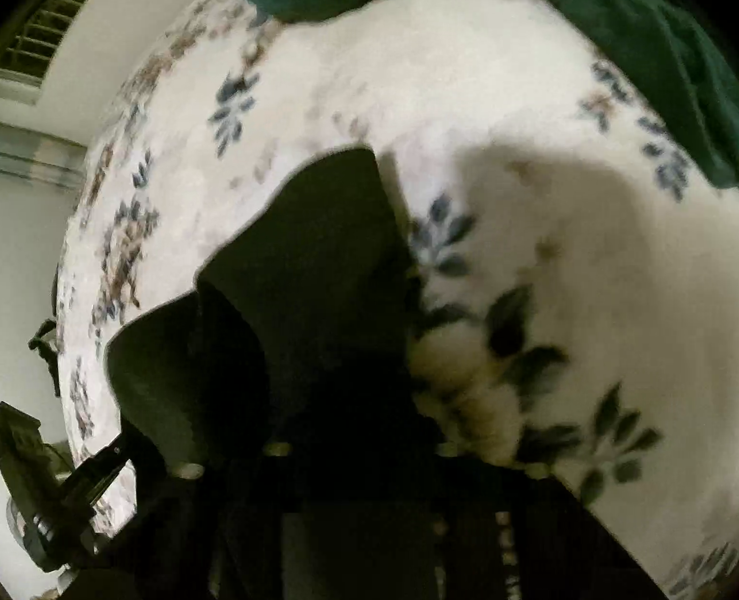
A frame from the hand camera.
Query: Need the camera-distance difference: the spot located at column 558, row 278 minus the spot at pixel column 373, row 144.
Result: -4.2 centimeters
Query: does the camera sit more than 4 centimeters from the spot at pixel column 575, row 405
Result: yes
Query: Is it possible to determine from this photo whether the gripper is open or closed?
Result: No, the dark shapes at the lower edge are too shadowed to show clearly whether the gripper is open or closed.
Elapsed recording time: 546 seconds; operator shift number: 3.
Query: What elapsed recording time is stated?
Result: 546 seconds.
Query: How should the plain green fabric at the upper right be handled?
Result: It should be grasped gently by a fold or an edge and lifted slowly so that it does not drag the fabric beneath it.
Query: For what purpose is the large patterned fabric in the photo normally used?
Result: Fabric of this kind is normally used as bedding to cover a bed.
